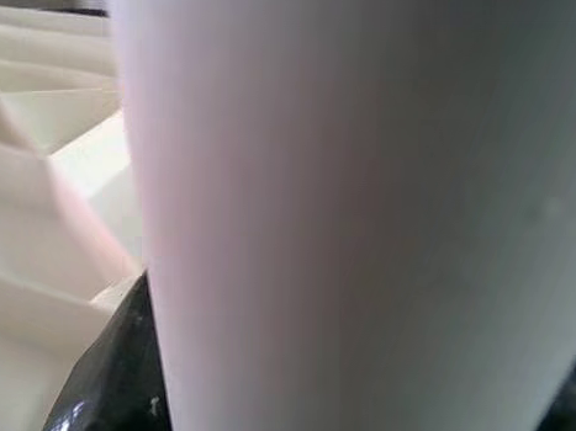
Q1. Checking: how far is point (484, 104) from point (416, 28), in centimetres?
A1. 0.8 cm

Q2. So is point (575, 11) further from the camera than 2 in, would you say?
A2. no

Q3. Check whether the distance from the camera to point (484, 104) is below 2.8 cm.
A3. no

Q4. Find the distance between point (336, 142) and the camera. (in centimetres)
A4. 4.3 cm

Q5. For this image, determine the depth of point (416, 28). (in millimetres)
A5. 38 mm

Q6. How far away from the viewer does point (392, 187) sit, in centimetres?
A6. 4.4 cm

